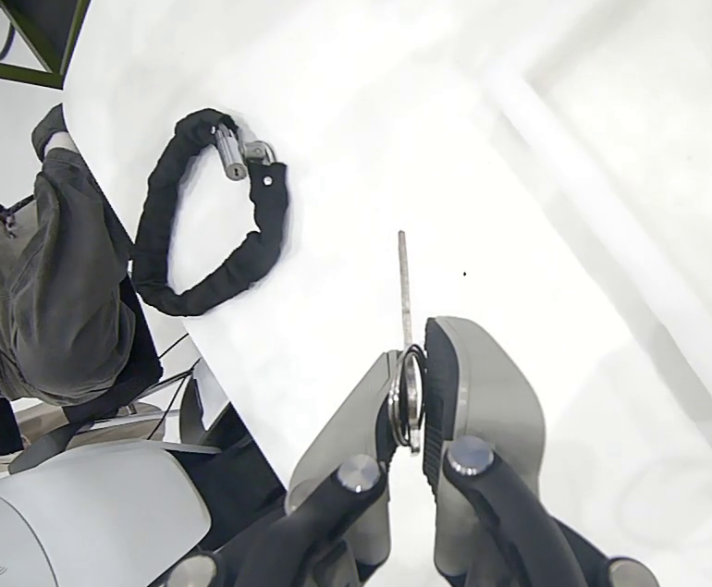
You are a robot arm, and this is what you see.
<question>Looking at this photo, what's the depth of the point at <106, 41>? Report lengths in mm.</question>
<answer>565 mm</answer>
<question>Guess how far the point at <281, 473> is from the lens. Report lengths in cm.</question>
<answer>47.0 cm</answer>
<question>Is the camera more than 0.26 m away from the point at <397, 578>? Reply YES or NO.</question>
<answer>YES</answer>
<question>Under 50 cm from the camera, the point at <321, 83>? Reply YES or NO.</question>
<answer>YES</answer>
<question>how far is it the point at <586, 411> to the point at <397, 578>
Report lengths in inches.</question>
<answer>10.1 in</answer>
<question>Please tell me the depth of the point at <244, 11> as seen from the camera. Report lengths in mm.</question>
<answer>427 mm</answer>
